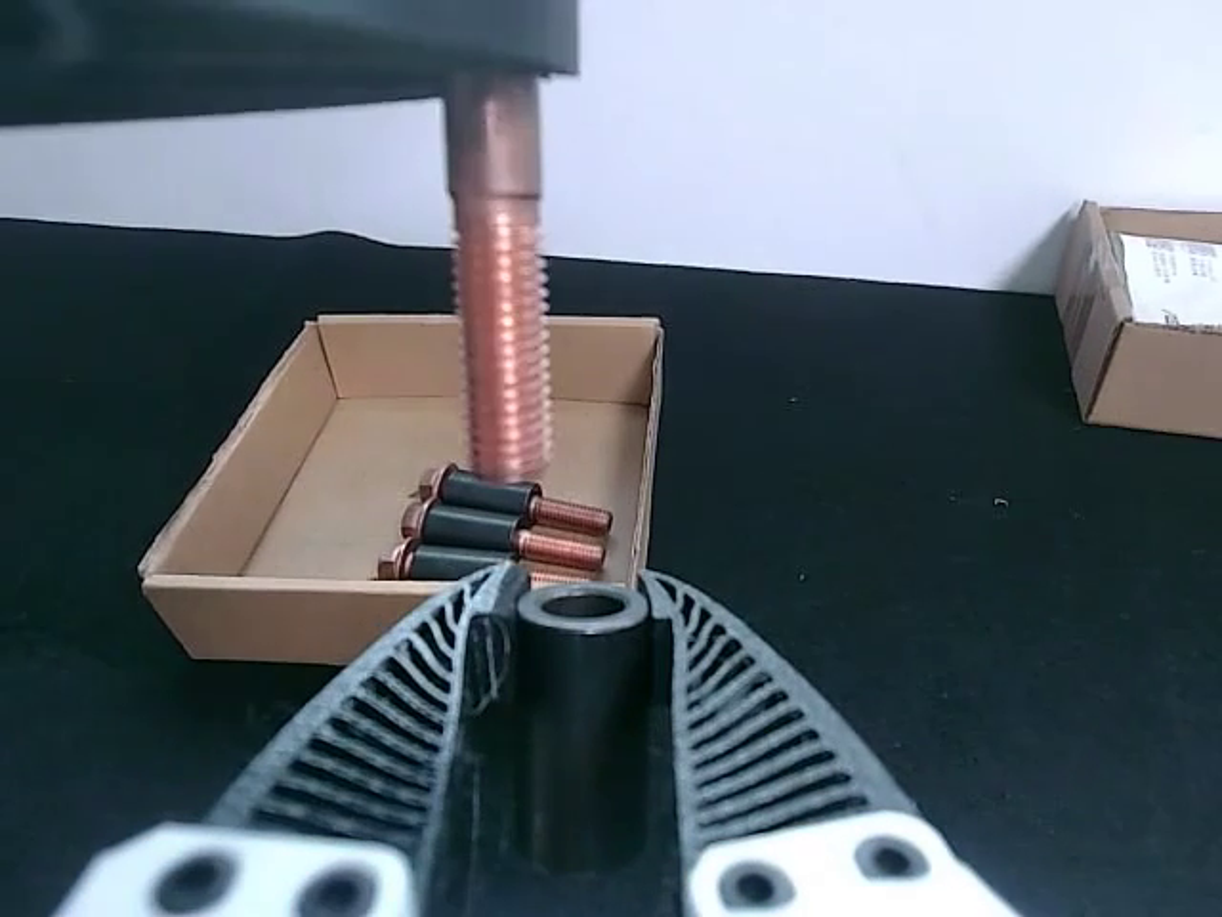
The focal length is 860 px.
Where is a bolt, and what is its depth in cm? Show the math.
Pixel: (447, 482)
Opposite edges: (422, 477), (612, 522)
Apparent size = √((612 − 422)² + (522 − 477)²) = 195 px
True size ≈ 7.9 cm
Distance = focal length × true size / apparent size = 860 × 7.9 / 195 = 34.8 cm
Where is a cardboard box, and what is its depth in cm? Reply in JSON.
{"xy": [312, 514], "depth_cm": 34.8}
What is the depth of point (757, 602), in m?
0.30
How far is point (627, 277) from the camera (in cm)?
48.4
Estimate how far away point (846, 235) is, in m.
0.46
